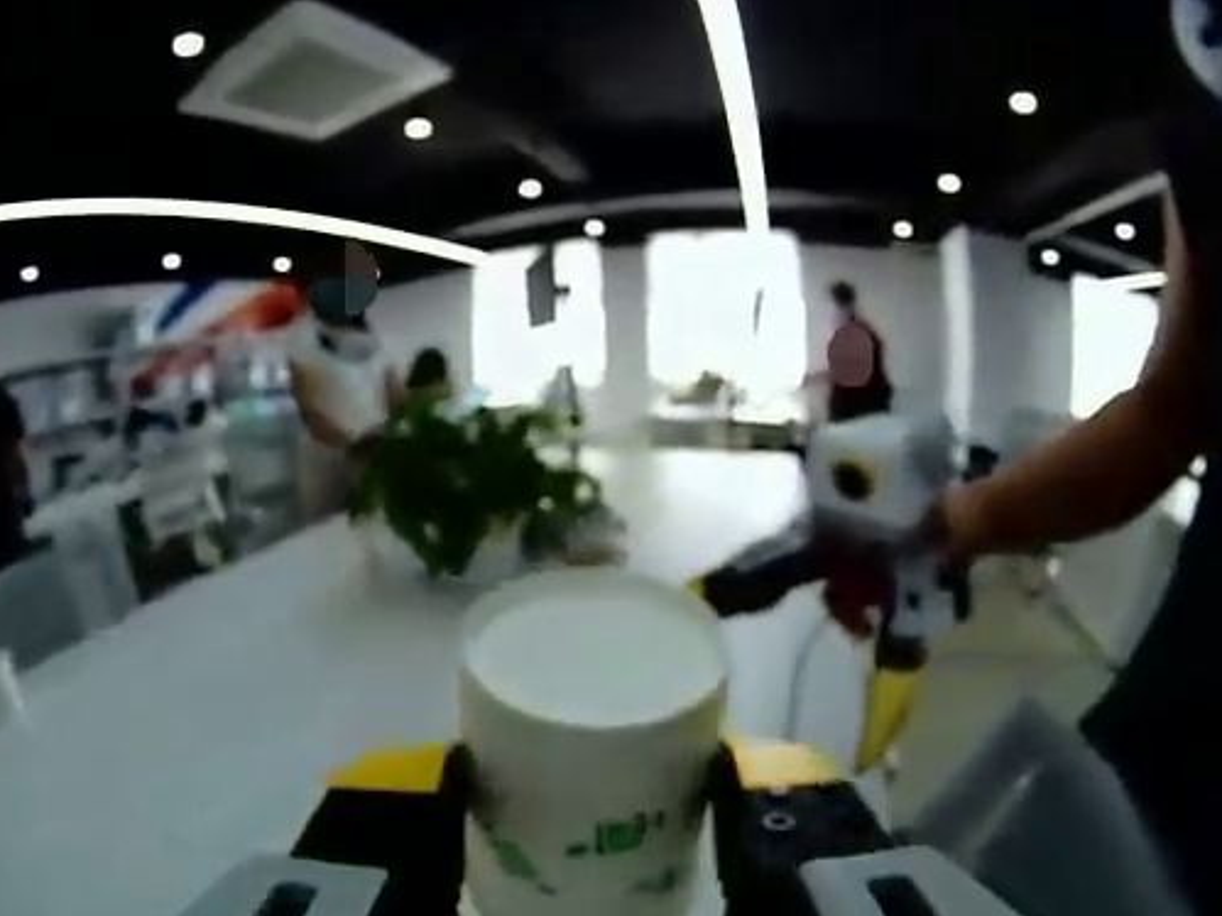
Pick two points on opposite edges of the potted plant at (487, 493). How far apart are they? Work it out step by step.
Actual size ≈ 38.4 cm
Edge pixels: (360, 481), (602, 504)
Apparent size = √((602 - 360)² + (504 - 481)²) = 243 px
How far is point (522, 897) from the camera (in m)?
0.095
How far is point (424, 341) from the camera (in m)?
6.291
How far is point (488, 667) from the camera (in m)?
0.091
